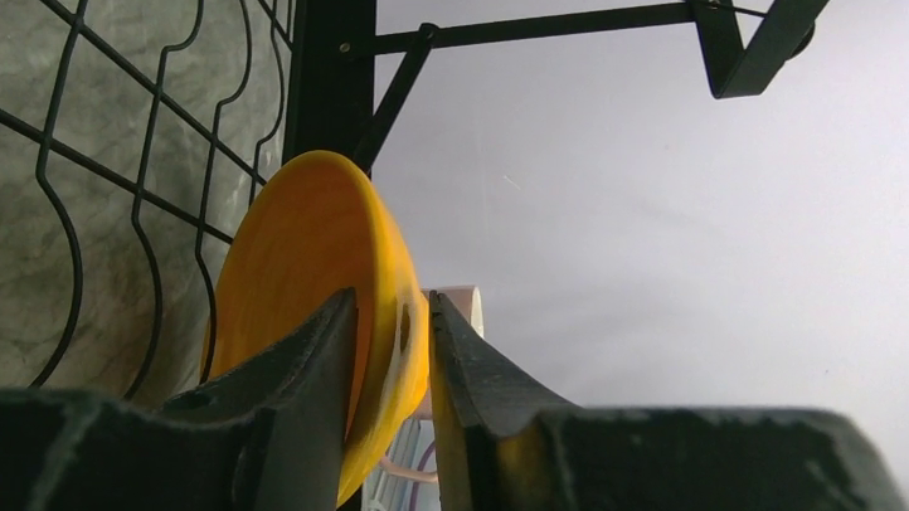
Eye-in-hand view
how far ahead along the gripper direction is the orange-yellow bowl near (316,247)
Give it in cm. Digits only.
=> 3.3
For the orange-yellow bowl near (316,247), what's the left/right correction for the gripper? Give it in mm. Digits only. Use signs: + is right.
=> -27
